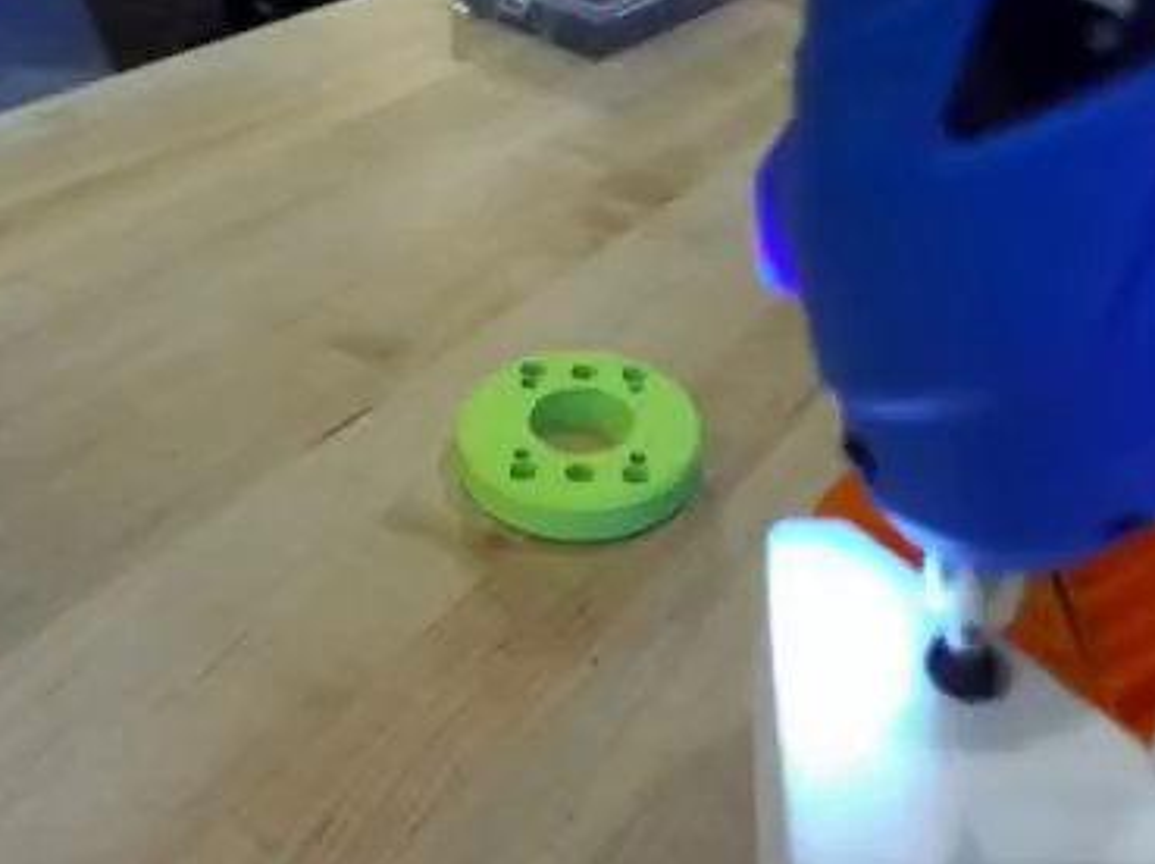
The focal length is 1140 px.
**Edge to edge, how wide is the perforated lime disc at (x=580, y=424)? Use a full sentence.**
The perforated lime disc at (x=580, y=424) is roughly 8.5 centimetres across.

